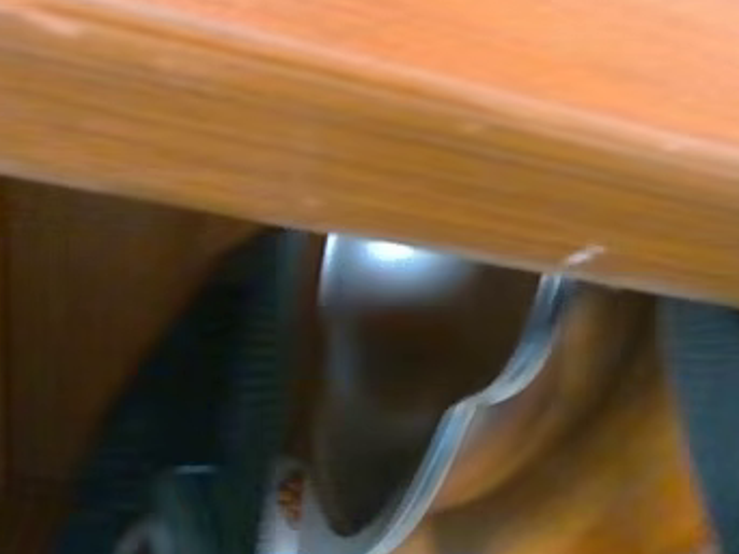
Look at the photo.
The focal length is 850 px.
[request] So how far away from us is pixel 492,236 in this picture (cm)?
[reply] Roughly 6.0 cm.
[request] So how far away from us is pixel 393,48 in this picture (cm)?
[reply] Roughly 5.2 cm.
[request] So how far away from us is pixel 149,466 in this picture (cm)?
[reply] Roughly 8.2 cm.
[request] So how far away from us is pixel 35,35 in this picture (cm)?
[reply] Roughly 4.7 cm.
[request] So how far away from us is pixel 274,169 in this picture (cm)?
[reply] Roughly 5.5 cm.
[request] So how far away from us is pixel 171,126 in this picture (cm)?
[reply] Roughly 5.2 cm.
